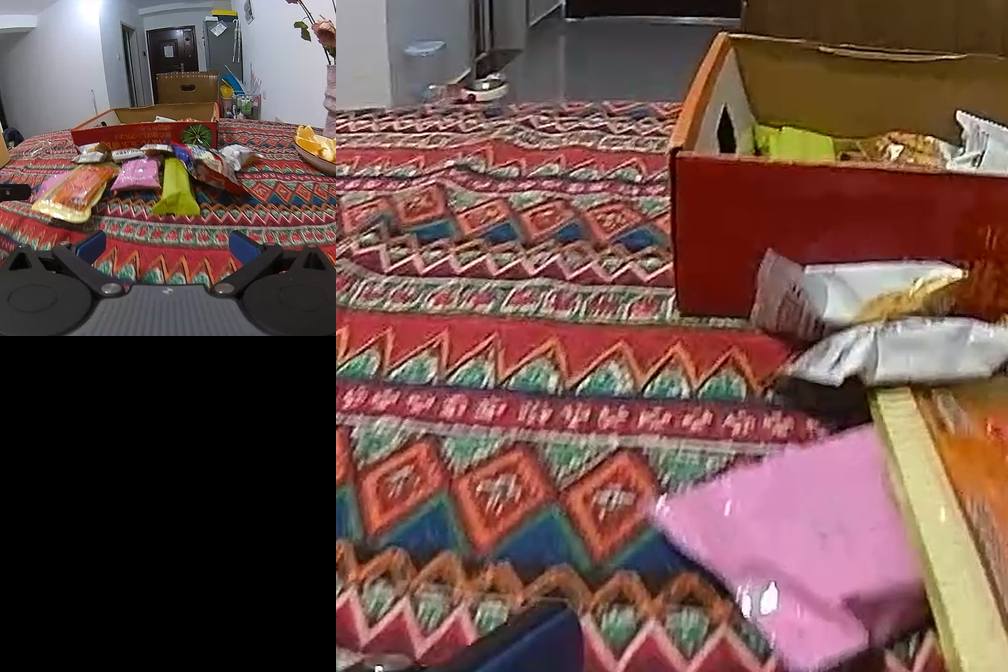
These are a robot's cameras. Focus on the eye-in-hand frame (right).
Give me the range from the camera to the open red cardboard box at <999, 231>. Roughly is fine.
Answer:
Approximately 13 in.
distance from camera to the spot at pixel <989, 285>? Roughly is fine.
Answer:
Approximately 13 in.
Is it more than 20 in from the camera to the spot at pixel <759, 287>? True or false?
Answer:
False.
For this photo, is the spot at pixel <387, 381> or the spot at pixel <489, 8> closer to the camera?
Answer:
The spot at pixel <387, 381>.
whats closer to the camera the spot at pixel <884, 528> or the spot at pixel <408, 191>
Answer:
The spot at pixel <884, 528>.
